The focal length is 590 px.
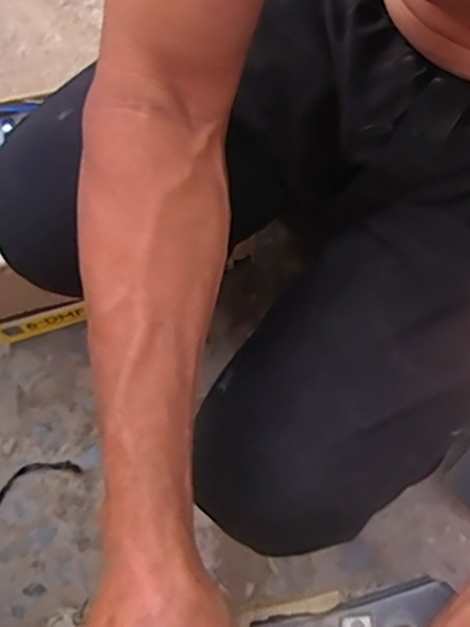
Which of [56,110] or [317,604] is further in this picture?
[56,110]

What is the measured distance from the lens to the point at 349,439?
1.332ft

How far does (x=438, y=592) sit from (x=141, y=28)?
363 millimetres

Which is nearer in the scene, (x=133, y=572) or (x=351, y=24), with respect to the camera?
(x=133, y=572)

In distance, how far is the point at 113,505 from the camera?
318 millimetres

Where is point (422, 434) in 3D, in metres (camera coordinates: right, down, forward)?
(0.130, 0.083, 0.414)

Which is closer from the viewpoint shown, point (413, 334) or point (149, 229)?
point (149, 229)

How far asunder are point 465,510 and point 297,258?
0.354m

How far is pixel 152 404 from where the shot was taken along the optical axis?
1.048 feet

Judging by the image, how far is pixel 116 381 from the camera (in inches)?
12.56

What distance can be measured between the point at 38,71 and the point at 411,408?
767mm

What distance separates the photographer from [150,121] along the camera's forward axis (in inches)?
12.10

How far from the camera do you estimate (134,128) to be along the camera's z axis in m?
0.307

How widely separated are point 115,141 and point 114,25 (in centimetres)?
5.7

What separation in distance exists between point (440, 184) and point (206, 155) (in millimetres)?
179

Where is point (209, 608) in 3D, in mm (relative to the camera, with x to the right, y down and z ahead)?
(-11, 142, 313)

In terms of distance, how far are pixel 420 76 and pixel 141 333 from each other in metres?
0.264

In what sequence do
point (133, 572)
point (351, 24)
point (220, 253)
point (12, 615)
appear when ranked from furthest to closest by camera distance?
point (12, 615) → point (351, 24) → point (220, 253) → point (133, 572)

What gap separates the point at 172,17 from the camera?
0.273m

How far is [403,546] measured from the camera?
67.4 cm

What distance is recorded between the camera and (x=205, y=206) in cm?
33.7

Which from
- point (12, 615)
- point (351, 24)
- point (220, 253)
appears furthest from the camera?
point (12, 615)

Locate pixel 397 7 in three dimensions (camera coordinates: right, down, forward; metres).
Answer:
(0.112, -0.213, 0.382)
